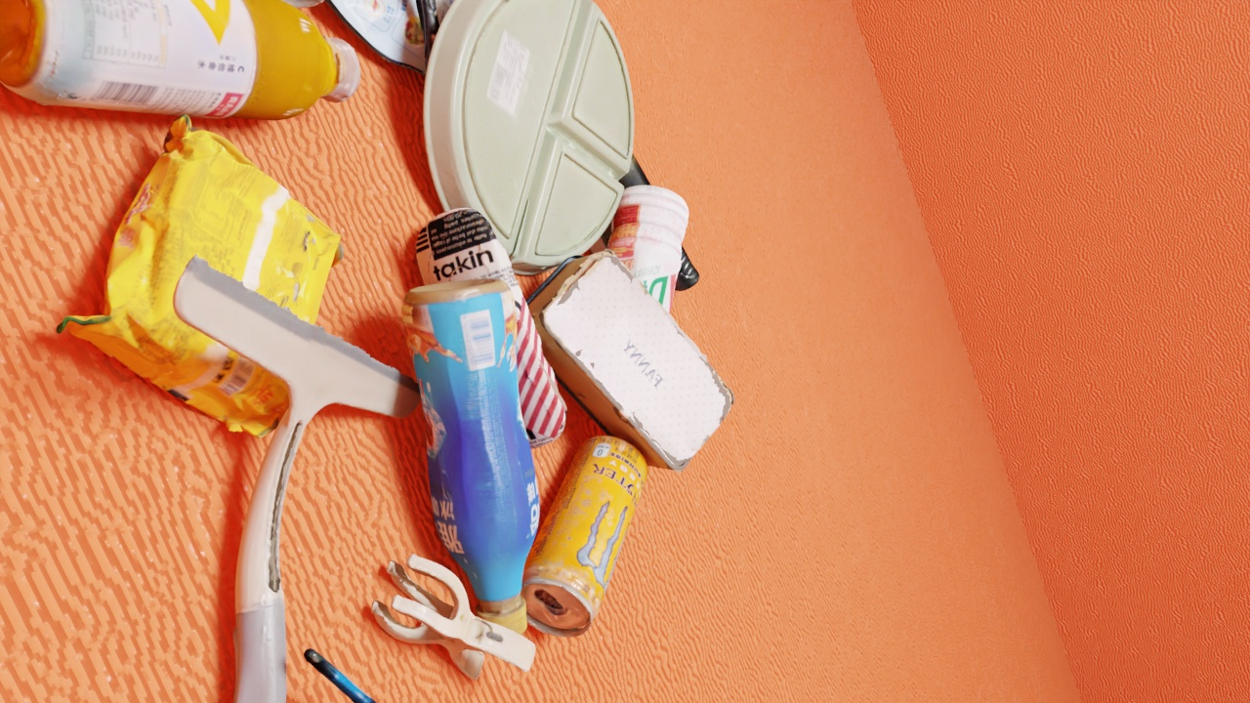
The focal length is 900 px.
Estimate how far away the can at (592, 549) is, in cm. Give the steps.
Edge pixels: (618, 437), (547, 633)
Physical span ≈ 14.8 cm
Span in the image = √((618 − 547)² + (633 − 437)²) = 208 px
Distance = focal length × physical span / span in the image = 900 × 14.8 / 208 = 64.0 cm
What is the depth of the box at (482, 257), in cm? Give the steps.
Edge pixels: (436, 215), (562, 433)
Physical span ≈ 16.9 cm
Span in the image = √((562 − 436)² + (433 − 215)²) = 252 px
Distance = focal length × physical span / span in the image = 900 × 16.9 / 252 = 60.4 cm
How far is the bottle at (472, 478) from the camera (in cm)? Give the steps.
Edge pixels: (454, 282), (498, 624)
Physical span ≈ 20.8 cm
Span in the image = √((498 − 454)² + (624 − 282)²) = 345 px
Distance = focal length × physical span / span in the image = 900 × 20.8 / 345 = 54.3 cm
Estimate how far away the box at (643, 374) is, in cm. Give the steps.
Edge pixels: (549, 276), (703, 444)
Physical span ≈ 17.3 cm
Span in the image = √((703 − 549)² + (444 − 276)²) = 228 px
Distance = focal length × physical span / span in the image = 900 × 17.3 / 228 = 68.3 cm
